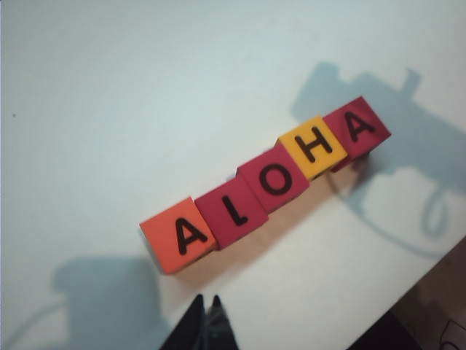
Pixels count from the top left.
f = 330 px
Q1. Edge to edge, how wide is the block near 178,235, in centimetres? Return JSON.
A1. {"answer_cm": 5.0}

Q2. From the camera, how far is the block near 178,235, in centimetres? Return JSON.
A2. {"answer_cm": 28.7}

